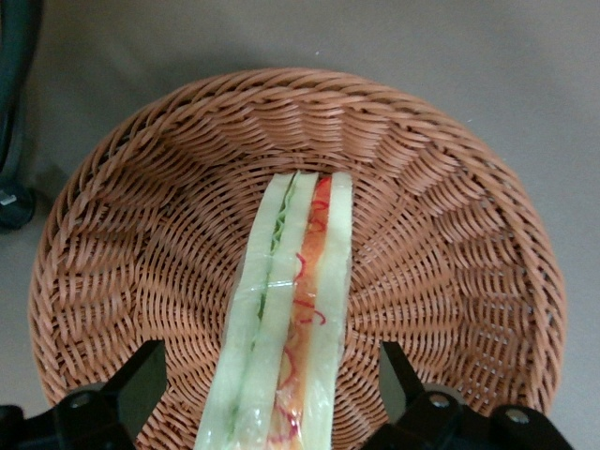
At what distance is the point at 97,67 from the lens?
0.749 ft

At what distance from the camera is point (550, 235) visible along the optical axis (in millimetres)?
236

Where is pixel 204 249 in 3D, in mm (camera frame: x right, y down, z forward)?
(-62, 13, 233)

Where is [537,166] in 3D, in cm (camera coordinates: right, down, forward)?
(14.8, -4.0, 22.8)

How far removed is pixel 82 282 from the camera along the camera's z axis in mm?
214

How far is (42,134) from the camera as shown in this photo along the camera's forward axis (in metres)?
0.238

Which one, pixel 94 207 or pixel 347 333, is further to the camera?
pixel 347 333

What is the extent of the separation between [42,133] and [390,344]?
0.251m

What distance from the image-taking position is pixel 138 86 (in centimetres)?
22.9

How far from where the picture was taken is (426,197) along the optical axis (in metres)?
0.216

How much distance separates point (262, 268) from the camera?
16.9 cm

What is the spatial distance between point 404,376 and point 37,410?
0.302 meters

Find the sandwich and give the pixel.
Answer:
(291, 310)

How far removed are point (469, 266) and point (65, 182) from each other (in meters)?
0.268

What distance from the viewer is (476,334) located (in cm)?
22.5

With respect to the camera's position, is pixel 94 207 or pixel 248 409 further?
pixel 94 207

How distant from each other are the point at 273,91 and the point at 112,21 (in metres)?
0.131

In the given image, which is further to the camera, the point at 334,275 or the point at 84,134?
the point at 84,134
